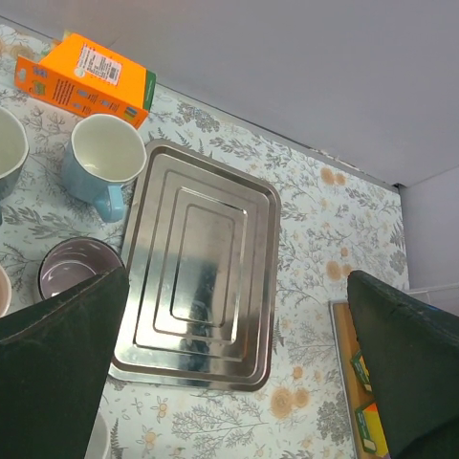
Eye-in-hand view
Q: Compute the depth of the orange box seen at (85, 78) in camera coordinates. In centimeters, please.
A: 46.3 centimeters.
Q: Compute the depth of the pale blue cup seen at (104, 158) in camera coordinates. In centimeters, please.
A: 45.7 centimeters.
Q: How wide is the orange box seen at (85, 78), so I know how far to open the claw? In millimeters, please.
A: 96 millimeters.
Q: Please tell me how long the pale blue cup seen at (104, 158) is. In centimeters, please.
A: 11.0 centimeters.
